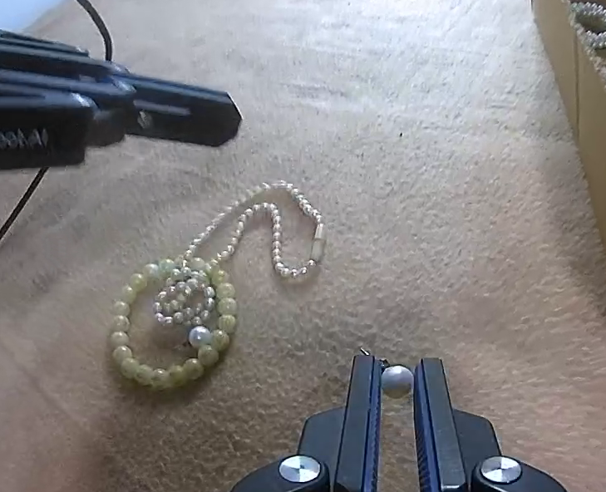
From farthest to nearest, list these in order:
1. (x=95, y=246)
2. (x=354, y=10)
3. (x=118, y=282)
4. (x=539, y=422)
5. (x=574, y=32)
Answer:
(x=354, y=10) → (x=95, y=246) → (x=118, y=282) → (x=574, y=32) → (x=539, y=422)

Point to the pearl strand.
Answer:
(276, 235)

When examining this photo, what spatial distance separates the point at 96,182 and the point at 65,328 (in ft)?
0.328

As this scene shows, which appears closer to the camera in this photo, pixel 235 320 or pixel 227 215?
pixel 235 320

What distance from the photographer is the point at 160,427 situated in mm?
179

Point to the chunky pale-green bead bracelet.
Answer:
[173, 323]

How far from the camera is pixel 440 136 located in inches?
9.25

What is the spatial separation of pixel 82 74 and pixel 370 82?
0.163 meters

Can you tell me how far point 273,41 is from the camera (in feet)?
1.117

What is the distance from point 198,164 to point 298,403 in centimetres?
14.7

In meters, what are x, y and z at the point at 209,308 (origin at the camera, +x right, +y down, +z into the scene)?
(-0.038, 0.025, 0.205)

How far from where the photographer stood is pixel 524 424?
0.474ft

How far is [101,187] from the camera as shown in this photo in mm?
282

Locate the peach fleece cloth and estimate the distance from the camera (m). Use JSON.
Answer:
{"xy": [385, 57], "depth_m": 0.293}

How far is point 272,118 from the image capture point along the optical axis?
27.8 cm

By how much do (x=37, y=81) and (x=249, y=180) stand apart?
0.135 metres

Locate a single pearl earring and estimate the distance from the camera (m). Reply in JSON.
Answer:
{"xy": [396, 381], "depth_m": 0.120}

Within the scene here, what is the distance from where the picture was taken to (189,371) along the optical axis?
187 millimetres

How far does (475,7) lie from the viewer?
31.4 centimetres

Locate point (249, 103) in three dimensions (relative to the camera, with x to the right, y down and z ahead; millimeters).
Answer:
(-33, -83, 293)

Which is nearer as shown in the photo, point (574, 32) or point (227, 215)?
point (574, 32)
